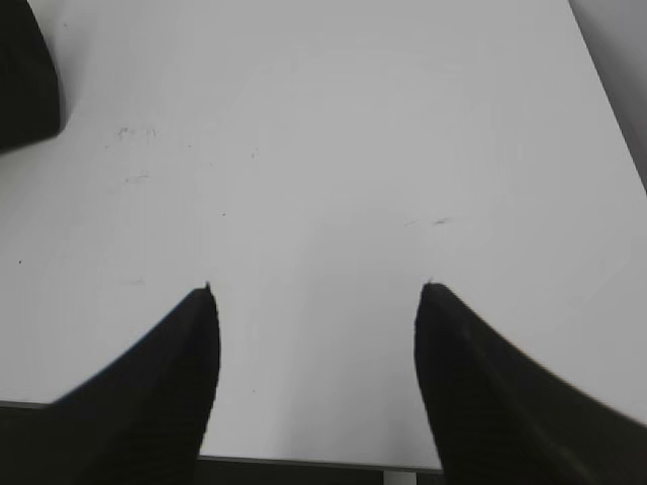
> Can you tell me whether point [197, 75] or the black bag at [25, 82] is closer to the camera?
The black bag at [25, 82].
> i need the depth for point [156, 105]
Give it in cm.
Roughly 45.1 cm.
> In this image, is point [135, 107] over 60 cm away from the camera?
nope
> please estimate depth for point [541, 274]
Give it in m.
It's roughly 0.358 m from the lens.
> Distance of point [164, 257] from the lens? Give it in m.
Around 0.365 m.
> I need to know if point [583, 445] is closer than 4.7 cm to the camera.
nope
